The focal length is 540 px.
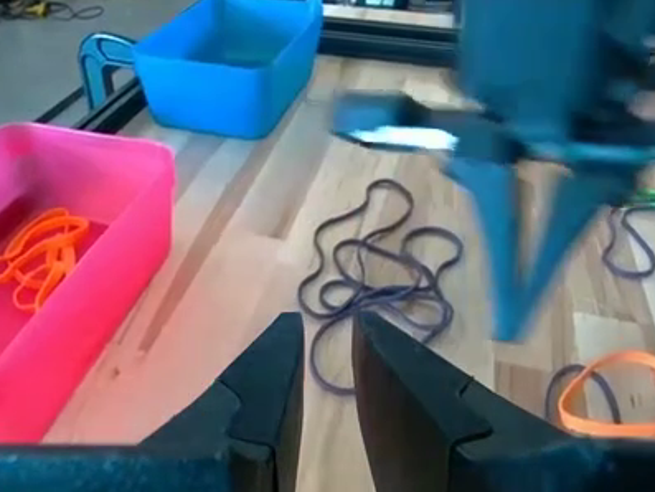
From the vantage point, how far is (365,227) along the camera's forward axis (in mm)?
371

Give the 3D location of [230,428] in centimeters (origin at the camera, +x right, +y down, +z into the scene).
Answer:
(-1.1, 2.1, 6.0)

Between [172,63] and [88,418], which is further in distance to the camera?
[172,63]

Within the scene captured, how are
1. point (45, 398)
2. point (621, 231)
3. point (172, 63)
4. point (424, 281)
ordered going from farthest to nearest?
point (172, 63), point (621, 231), point (424, 281), point (45, 398)

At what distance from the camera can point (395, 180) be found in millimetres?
418

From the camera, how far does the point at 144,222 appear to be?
0.945ft

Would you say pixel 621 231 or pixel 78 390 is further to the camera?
pixel 621 231

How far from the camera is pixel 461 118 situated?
22.8 centimetres

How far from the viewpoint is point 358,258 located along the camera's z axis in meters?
0.346

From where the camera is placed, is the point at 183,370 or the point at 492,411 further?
the point at 183,370

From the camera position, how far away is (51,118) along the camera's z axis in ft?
7.303

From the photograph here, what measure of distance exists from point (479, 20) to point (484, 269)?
196 millimetres

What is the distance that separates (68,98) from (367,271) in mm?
2472

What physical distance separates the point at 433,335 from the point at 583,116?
14.5 cm

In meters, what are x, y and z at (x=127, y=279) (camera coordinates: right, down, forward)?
(-0.110, 0.019, 0.286)

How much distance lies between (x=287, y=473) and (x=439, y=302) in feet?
0.845

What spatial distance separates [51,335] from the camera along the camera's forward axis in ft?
0.726

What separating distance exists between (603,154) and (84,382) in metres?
0.253

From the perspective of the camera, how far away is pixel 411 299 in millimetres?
321

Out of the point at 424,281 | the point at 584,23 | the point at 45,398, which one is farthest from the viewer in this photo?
the point at 424,281

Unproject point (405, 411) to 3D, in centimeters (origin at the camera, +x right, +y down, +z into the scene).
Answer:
(1.1, 2.3, 7.5)

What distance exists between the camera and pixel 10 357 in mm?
196

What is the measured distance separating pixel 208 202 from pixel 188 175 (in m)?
0.040
